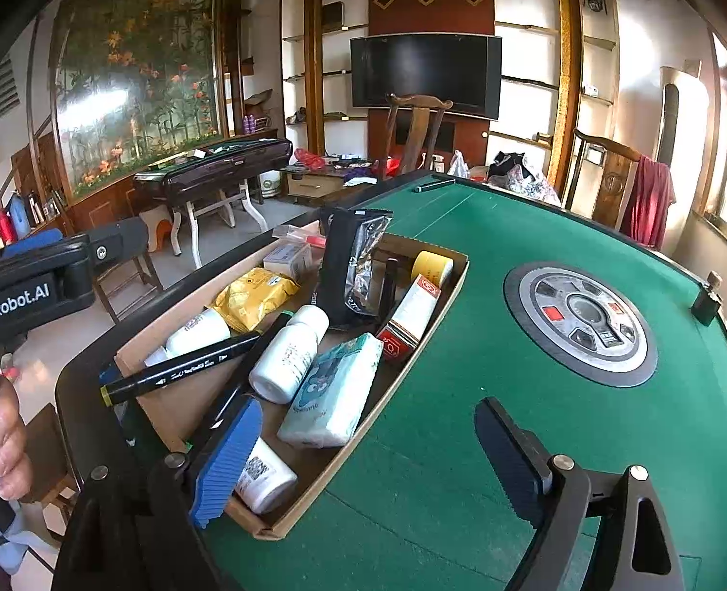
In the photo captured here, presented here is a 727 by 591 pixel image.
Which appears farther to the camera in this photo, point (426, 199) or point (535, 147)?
point (535, 147)

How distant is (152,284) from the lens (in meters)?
1.656

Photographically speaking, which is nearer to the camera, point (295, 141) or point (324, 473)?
point (324, 473)

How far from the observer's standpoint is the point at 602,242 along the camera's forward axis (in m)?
0.468

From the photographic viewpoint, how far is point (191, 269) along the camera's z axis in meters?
1.844

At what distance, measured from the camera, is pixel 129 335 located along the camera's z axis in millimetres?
260

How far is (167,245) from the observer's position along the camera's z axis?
221.8 cm

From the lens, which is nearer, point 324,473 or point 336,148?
point 324,473

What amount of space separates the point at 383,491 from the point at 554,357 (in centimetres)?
19.8

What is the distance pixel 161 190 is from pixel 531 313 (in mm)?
1680

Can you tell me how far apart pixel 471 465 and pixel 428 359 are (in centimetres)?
9.7

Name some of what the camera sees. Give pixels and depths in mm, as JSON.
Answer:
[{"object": "white bottle", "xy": [289, 355], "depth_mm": 196}, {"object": "box", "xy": [304, 504], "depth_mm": 128}, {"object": "black marker", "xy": [177, 367], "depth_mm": 180}, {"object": "pale tissue pack", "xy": [330, 394], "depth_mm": 163}]

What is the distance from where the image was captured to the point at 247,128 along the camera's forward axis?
2.780 meters

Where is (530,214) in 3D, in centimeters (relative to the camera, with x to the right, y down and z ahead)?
(35.6, -18.0, 55.2)

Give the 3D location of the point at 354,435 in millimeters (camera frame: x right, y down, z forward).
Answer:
(-5, 75, 148)

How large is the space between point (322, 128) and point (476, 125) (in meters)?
1.513

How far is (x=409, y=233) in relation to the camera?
441mm

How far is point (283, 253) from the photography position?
310 mm
